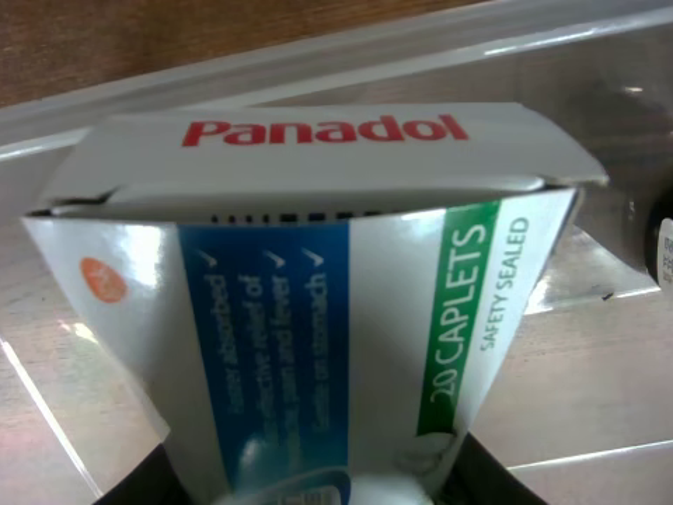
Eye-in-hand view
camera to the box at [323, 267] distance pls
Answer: about 4.9 centimetres
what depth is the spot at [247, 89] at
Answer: about 14.9 centimetres
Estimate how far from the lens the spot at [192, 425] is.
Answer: about 6.0 centimetres
